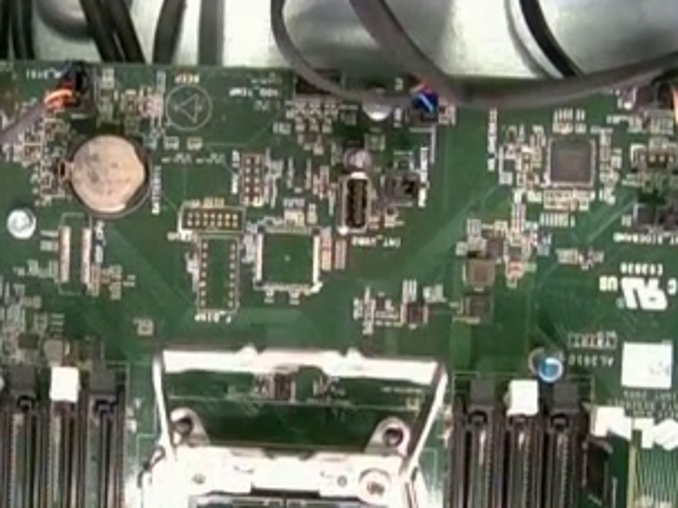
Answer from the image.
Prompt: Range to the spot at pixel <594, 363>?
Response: Roughly 245 mm

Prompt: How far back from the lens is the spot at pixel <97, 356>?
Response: Roughly 233 mm

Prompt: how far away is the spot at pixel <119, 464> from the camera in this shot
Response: Roughly 232 mm

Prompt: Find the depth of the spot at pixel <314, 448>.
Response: Roughly 238 mm

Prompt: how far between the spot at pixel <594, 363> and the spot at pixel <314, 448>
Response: Roughly 78 mm

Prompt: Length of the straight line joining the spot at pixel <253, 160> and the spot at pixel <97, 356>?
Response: Roughly 68 mm

